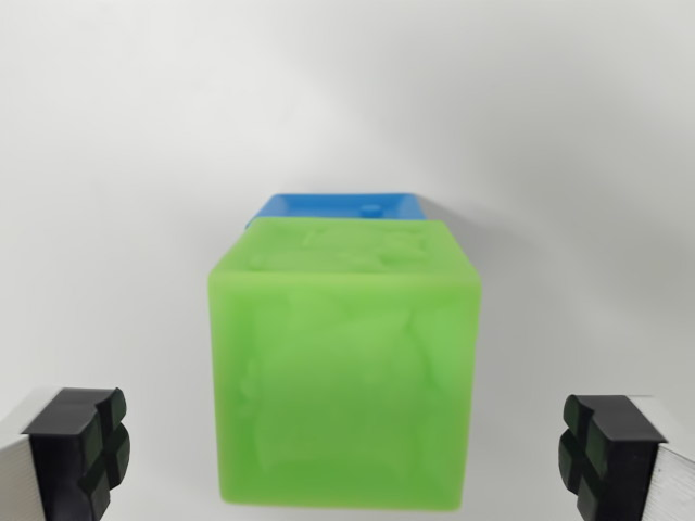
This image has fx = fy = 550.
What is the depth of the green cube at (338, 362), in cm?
11.3
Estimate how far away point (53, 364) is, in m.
0.225
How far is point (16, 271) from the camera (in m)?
0.214
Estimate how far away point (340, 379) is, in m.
0.113
